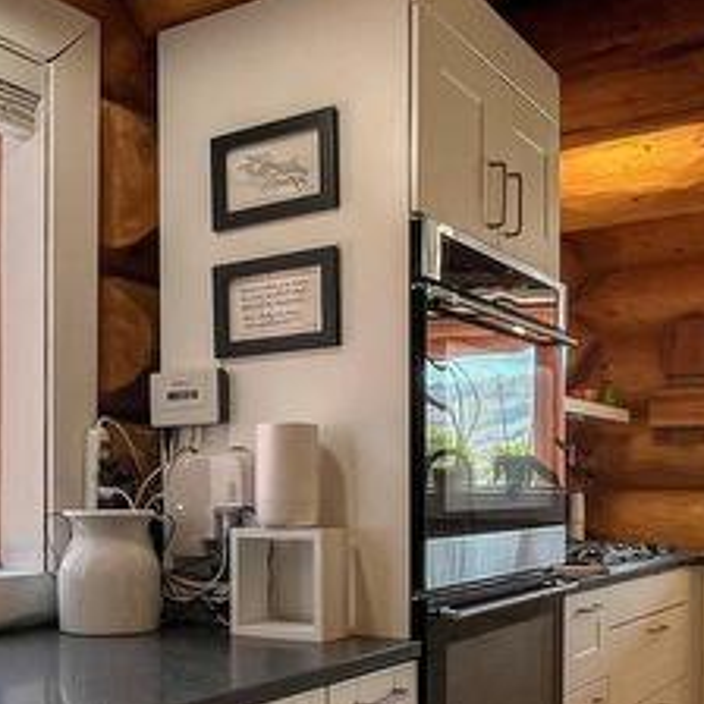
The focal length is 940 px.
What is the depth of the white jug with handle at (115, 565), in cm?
183.4
